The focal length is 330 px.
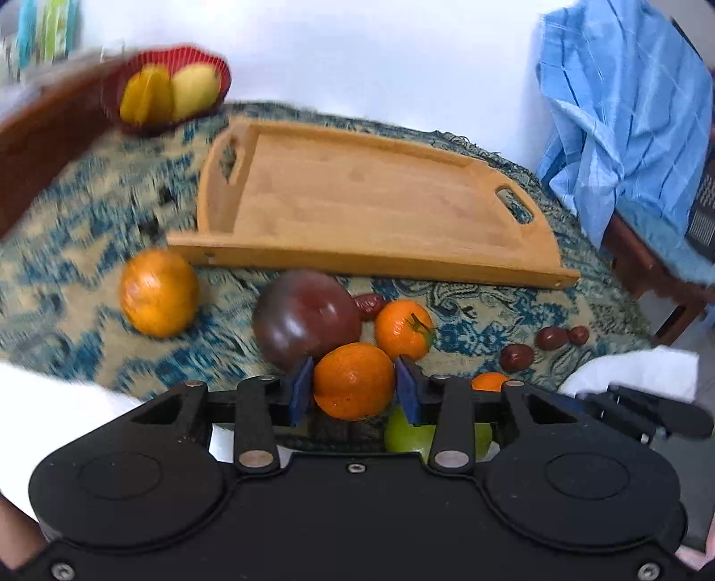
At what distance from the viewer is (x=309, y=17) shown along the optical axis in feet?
1.672

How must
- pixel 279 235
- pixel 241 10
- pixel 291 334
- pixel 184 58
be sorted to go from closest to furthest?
pixel 291 334
pixel 279 235
pixel 184 58
pixel 241 10

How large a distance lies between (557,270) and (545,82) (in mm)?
547

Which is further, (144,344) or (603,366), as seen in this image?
(603,366)

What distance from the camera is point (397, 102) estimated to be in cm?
66.0

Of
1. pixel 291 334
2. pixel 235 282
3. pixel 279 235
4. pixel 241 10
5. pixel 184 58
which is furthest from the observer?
pixel 241 10

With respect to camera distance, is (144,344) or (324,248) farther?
(324,248)

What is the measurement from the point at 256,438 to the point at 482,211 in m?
0.373

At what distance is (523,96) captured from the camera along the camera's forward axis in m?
0.654

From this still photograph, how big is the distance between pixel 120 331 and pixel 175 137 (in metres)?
0.313

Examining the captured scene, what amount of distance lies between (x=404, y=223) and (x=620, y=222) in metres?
0.581

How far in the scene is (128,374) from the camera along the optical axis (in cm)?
16.3

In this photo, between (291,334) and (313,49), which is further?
(313,49)

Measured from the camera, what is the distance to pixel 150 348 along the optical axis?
0.584 ft

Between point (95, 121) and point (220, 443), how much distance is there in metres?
0.557

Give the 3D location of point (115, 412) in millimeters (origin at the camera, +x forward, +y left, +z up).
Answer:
(131, 125, -68)

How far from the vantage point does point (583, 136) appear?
2.021 ft

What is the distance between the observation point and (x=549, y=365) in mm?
238

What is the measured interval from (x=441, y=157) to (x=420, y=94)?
309mm

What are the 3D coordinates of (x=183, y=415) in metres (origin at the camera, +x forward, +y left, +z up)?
(0.073, 0.044, -0.034)

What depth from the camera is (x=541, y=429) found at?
6.5cm

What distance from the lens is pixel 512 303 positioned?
0.278m

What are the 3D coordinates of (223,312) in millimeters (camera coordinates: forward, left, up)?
(207, 87, -20)
